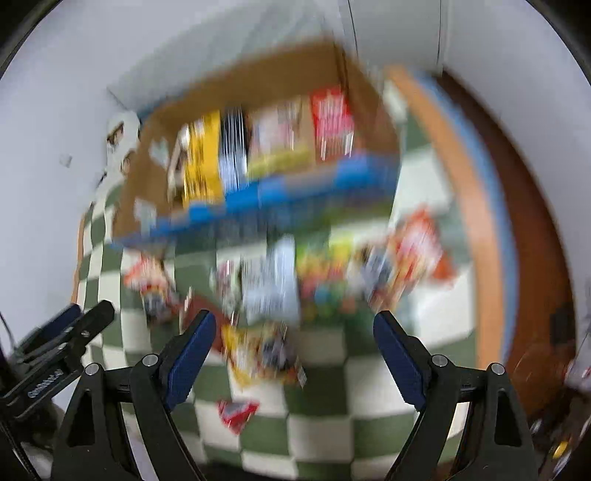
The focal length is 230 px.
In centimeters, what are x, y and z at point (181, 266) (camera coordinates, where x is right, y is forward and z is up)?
(-17.4, 30.8, -2.5)

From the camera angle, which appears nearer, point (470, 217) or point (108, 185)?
point (470, 217)

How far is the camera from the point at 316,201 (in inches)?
7.38

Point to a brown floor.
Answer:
(535,229)

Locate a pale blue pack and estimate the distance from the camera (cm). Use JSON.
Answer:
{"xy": [273, 289], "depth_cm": 25.1}

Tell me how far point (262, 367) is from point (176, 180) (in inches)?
11.64

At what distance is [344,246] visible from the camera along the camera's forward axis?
255mm

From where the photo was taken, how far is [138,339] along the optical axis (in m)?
0.285

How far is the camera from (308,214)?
0.704ft

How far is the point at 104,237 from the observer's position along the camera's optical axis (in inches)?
14.75

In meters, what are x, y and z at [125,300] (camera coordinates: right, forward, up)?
(-0.303, 0.310, -0.090)

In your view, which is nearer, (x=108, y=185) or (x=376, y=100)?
(x=376, y=100)

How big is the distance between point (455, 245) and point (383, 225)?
3.59 inches

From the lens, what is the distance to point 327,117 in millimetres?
298

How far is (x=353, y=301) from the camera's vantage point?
23.8cm

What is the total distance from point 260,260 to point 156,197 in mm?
229

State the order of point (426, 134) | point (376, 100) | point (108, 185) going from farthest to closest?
point (108, 185) → point (426, 134) → point (376, 100)

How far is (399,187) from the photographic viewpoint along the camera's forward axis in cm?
25.3

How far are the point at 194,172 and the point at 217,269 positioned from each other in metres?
0.155
